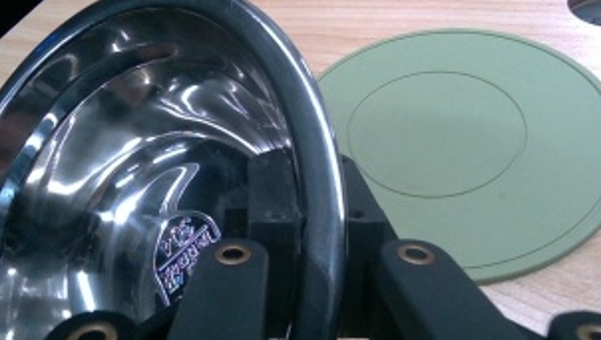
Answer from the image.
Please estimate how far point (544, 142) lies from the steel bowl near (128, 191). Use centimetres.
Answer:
Around 18.2 cm.
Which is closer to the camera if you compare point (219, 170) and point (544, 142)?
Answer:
Point (219, 170).
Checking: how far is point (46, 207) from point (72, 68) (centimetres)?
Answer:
Around 5.2 cm.
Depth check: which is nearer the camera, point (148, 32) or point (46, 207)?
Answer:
Point (148, 32).
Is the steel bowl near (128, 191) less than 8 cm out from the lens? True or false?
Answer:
False.
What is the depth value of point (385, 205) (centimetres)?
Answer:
Around 20.7 cm.
